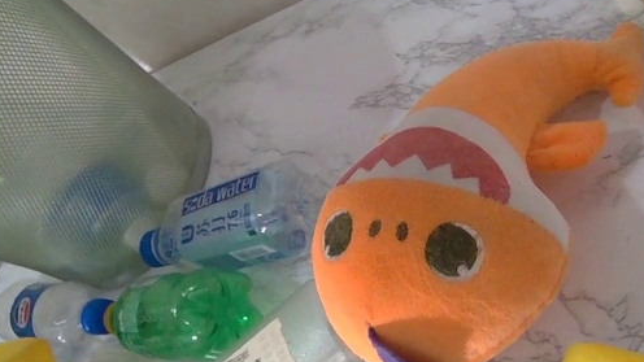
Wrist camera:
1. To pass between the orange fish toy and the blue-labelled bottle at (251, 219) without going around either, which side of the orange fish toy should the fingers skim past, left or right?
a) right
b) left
b)
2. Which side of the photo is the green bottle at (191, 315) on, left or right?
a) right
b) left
b)
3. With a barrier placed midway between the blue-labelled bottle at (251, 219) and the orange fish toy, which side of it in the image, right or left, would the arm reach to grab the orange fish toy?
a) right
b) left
a)
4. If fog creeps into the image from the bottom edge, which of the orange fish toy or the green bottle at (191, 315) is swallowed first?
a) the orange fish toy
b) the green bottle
b)
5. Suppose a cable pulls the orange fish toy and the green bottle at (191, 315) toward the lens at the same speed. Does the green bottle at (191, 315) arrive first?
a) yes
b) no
b)
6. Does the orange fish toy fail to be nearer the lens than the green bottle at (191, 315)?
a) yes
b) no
b)
